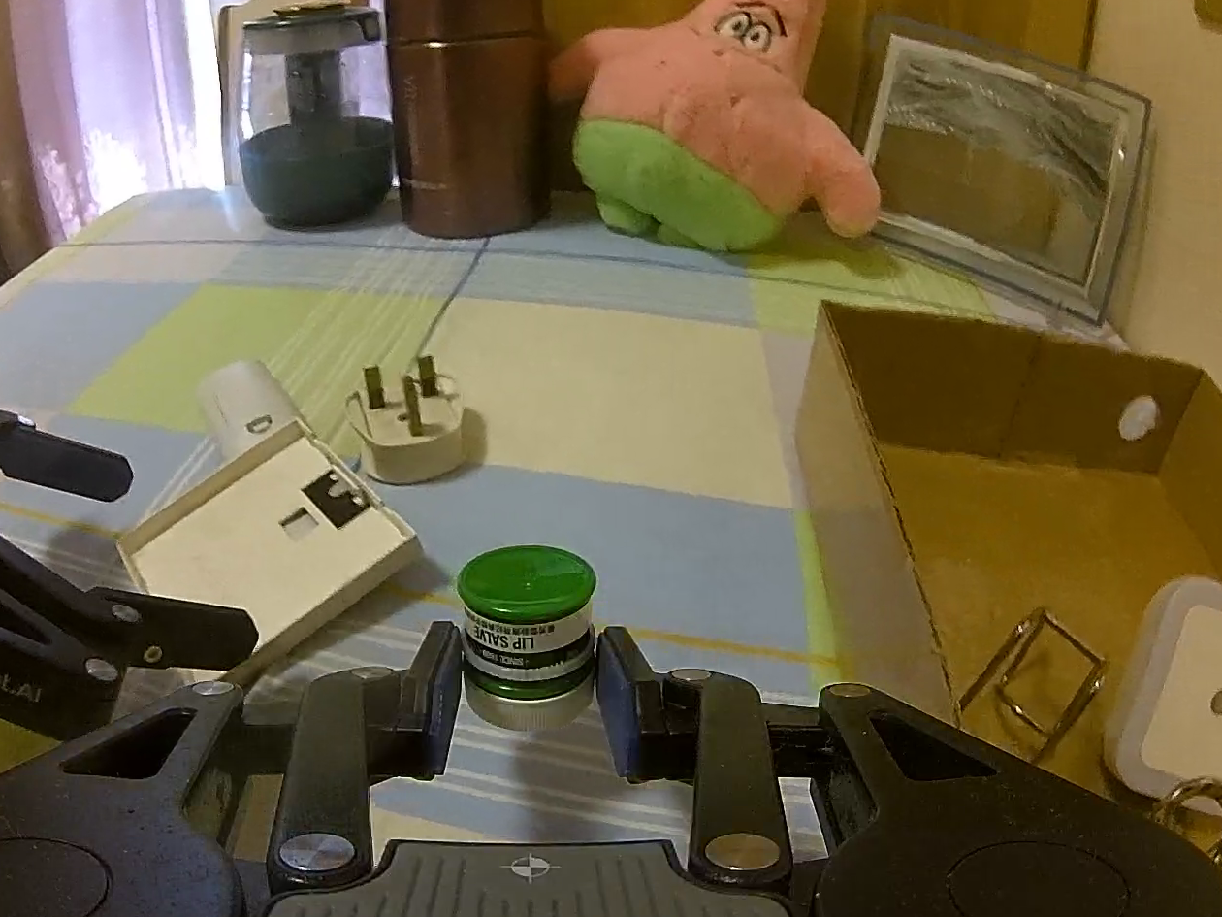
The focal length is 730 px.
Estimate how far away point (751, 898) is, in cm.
5.1
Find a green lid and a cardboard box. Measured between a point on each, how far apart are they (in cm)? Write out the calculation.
Green lid: at (511, 583), depth ≈ 13.7 cm
Cardboard box: at (975, 482), depth ≈ 26.8 cm
Gap in the image plane ≈ 19.6 cm
Depth gap = 26.8 - 13.7 = 13.1 cm
Straight-line distance = sqrt(gap in the image plane^2 + depth gap^2) = sqrt(19.6^2 + 13.1^2) = 23.6 cm
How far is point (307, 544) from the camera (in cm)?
24.2
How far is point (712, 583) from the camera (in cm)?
23.8
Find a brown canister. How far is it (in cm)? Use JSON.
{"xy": [463, 26], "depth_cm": 40.5}
